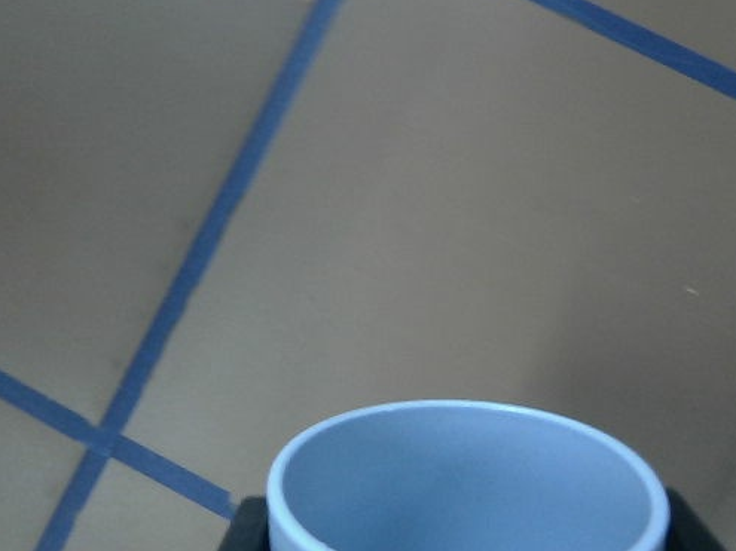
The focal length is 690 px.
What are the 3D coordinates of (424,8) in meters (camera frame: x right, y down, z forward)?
(0.023, -0.107, 0.274)

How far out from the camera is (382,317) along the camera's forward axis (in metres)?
0.27

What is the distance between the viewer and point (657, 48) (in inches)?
10.45

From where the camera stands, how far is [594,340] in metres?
0.27

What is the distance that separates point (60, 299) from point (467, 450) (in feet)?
0.63

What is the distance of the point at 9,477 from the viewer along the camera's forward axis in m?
0.29

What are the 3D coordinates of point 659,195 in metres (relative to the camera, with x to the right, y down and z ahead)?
(0.114, -0.031, 0.264)

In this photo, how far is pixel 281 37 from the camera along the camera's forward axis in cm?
28.0

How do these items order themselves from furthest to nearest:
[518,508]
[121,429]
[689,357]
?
[121,429]
[689,357]
[518,508]

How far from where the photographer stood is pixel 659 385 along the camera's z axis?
0.26 m

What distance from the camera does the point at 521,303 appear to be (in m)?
0.27

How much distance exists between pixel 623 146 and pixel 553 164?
0.092ft

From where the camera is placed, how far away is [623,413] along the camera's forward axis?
0.867 ft

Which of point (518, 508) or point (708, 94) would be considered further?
point (708, 94)

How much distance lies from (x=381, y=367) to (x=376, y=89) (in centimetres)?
11.1

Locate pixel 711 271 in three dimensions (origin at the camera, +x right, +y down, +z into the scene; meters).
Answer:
(0.133, -0.002, 0.262)

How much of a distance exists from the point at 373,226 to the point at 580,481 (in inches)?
5.66

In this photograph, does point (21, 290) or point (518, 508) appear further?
point (21, 290)

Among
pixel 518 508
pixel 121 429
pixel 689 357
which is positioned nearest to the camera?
pixel 518 508

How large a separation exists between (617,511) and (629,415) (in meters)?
0.13

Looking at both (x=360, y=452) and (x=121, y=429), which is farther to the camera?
(x=121, y=429)

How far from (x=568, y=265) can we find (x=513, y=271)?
0.02m

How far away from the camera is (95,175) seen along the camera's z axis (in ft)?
0.94
